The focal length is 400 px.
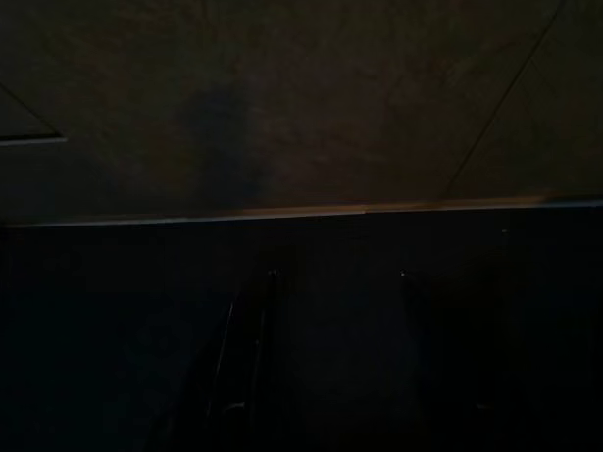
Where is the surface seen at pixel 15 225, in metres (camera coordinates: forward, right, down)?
(0.821, -0.591, -0.002)

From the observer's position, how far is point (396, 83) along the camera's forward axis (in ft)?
1.25

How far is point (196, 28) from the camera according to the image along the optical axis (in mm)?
321

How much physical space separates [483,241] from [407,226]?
0.14 meters

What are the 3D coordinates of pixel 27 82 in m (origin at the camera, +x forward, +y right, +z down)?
(0.384, -0.265, -0.138)

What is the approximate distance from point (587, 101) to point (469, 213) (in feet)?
1.13

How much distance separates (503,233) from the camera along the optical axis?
72.3 centimetres

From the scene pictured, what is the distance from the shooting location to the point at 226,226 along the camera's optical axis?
784 millimetres

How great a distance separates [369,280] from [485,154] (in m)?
0.30

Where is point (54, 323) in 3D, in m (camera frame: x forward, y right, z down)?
(0.762, -0.473, 0.186)

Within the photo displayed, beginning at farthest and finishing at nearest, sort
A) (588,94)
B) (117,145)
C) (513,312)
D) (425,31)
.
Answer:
(513,312), (117,145), (588,94), (425,31)

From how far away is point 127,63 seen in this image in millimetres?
358

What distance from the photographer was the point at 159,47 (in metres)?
0.34

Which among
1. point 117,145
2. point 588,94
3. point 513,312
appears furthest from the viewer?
point 513,312

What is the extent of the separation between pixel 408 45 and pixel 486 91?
11.2 centimetres

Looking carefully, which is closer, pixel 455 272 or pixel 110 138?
pixel 110 138

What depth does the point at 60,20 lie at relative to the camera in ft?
1.03

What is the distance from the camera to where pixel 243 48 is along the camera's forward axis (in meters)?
0.34

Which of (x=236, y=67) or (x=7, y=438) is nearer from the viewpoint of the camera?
(x=236, y=67)

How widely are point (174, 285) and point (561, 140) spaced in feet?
2.18

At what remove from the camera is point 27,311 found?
2.539 feet

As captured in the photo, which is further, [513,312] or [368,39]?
[513,312]

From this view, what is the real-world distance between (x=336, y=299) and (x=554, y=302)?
0.37 meters
